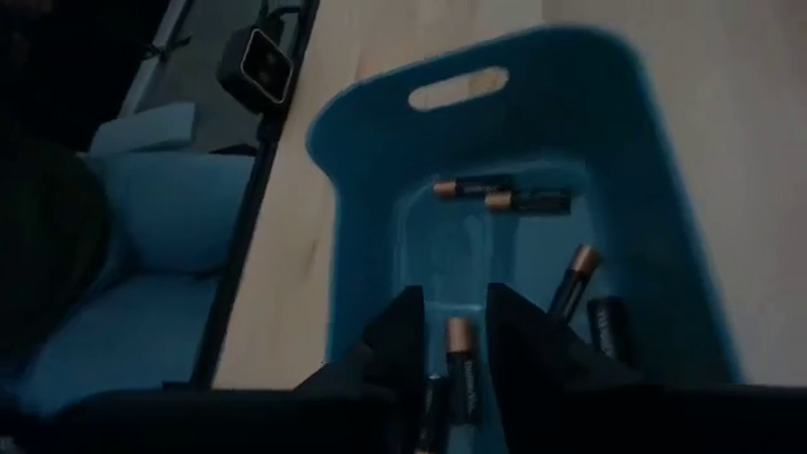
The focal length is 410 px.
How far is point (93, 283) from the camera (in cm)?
48.3
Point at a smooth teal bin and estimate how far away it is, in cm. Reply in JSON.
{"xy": [564, 131], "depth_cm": 20.3}
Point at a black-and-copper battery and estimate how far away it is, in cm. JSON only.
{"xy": [460, 344], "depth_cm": 20.0}
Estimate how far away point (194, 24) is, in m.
1.96
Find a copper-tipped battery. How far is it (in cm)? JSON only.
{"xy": [469, 187], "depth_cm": 23.2}
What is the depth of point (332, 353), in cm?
18.2
